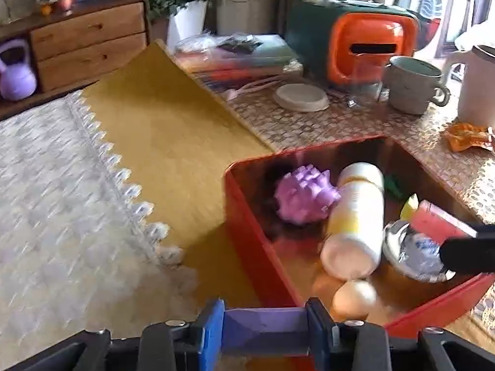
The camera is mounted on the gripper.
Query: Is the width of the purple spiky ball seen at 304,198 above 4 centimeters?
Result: Yep
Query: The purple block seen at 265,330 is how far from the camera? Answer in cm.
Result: The purple block seen at 265,330 sits about 12.4 centimeters away.
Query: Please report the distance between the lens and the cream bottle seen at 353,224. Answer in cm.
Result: 27.6 centimeters or so.
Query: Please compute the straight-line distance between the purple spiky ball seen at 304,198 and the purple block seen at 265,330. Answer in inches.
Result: The distance is about 7.4 inches.
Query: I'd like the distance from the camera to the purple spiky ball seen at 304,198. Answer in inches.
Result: Maybe 11.9 inches.
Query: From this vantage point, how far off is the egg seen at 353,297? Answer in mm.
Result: Depth: 255 millimeters.
